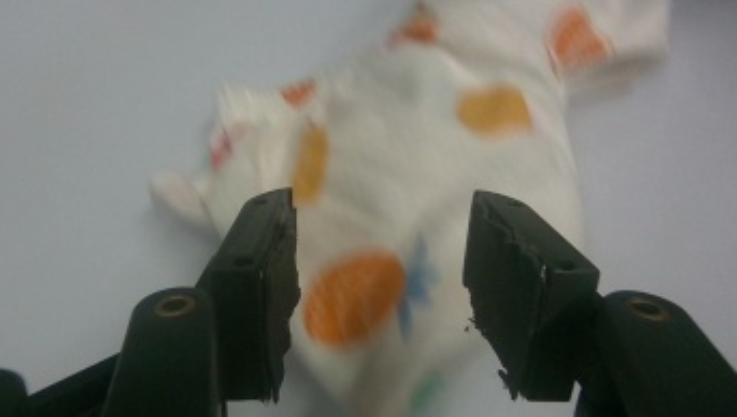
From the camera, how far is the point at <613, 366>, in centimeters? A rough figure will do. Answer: 6
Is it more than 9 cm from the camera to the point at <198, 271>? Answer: Yes.
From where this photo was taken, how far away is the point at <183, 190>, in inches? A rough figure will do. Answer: 7
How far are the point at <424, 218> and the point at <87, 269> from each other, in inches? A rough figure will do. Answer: 5
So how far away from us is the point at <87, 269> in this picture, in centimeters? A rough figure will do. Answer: 17
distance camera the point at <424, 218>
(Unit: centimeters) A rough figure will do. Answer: 14
